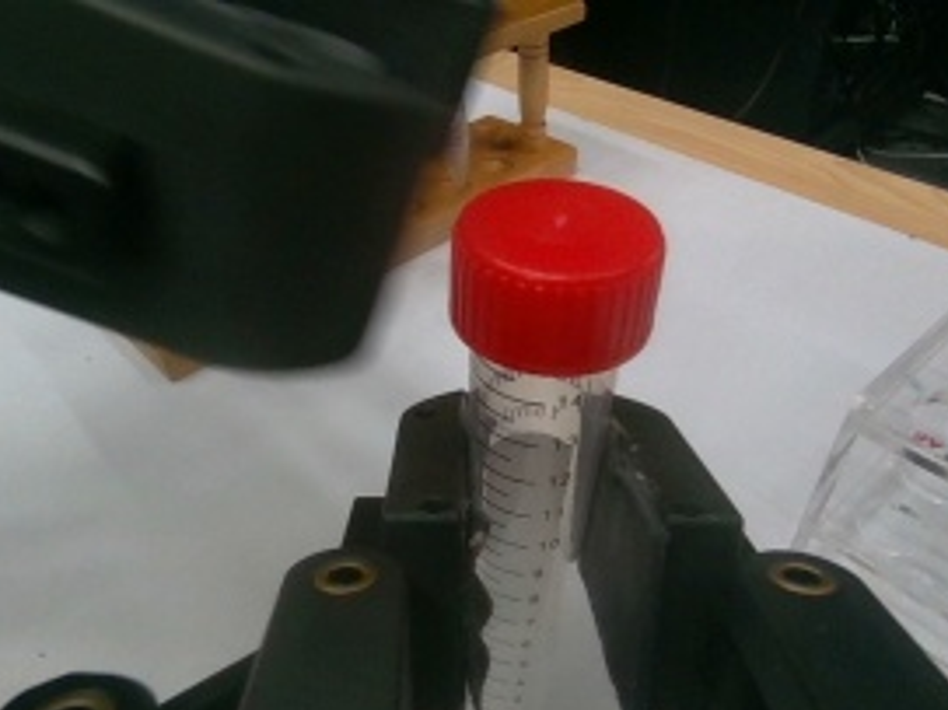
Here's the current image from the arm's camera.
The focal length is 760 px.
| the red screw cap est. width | 1.7 centimetres |
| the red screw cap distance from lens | 6.1 centimetres |
